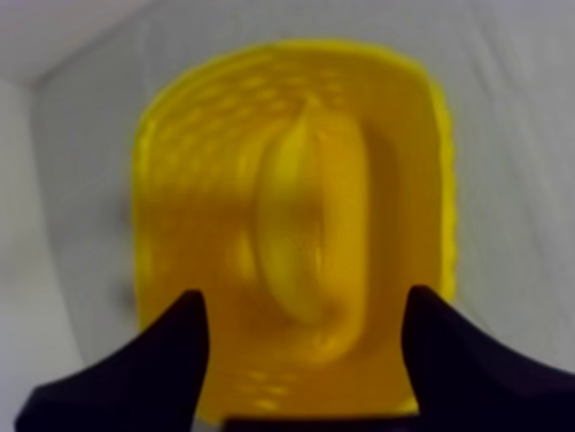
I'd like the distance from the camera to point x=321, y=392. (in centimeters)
29.1
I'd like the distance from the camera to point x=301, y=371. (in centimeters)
30.7
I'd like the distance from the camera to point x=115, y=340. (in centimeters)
39.3
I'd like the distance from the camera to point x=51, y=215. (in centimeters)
41.7
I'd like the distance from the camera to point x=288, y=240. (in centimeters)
33.0
